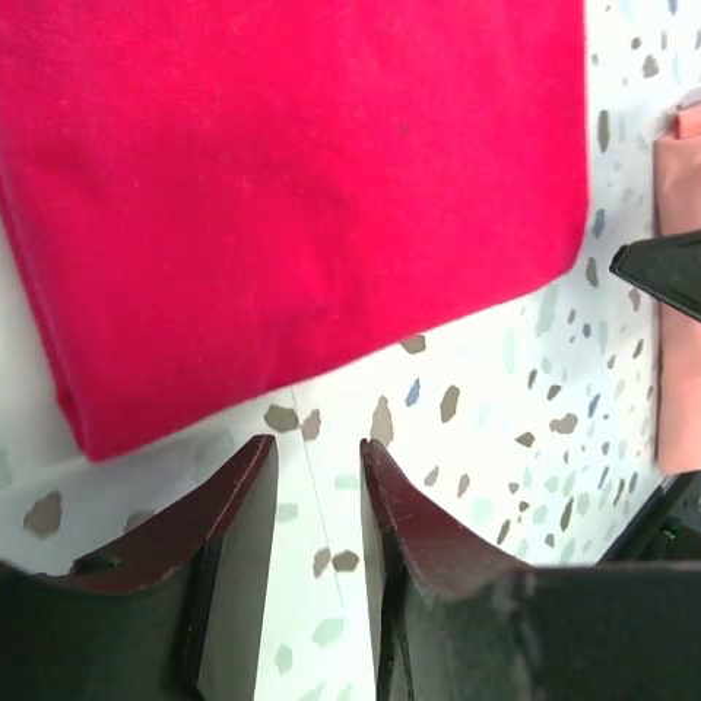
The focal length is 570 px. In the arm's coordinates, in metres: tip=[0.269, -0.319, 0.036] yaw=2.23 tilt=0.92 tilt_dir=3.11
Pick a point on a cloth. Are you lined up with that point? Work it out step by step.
Cloth: at (249, 190)
Where the gripper would land, going straight down: (254, 422)
Gap right in the image ≈ -0.006 m
Gap up in the image ≈ 0.066 m
Image right, in the arm's axes = (cos(yaw), sin(yaw)) = (cos(2.23), sin(2.23)) = (-0.612, 0.790)
Image up, in the arm's axes = (-sin(yaw), cos(yaw)) = (-0.790, -0.612)
Move = gap right × image right + gap up × image up = -0.006 × (-0.612, 0.790) + 0.066 × (-0.790, -0.612) = (-0.048, -0.045) m
Target = tip + move = (0.269, -0.319) + (-0.048, -0.045) = (0.221, -0.364) m
Length of the move = √((-0.048)² + (-0.045)²) = 0.066 m
Lined up (within 0.02 m)? 0.066 ≥ 0.02, so no
